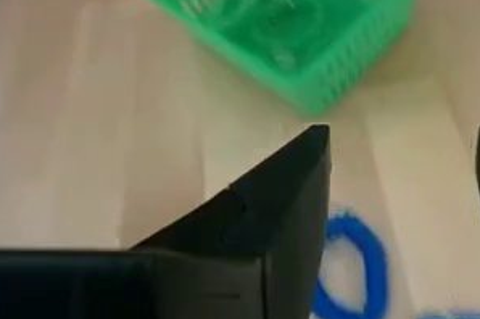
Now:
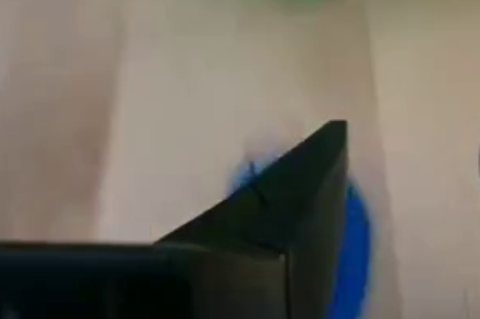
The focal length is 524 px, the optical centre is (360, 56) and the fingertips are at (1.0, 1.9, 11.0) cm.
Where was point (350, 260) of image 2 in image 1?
[373, 284]
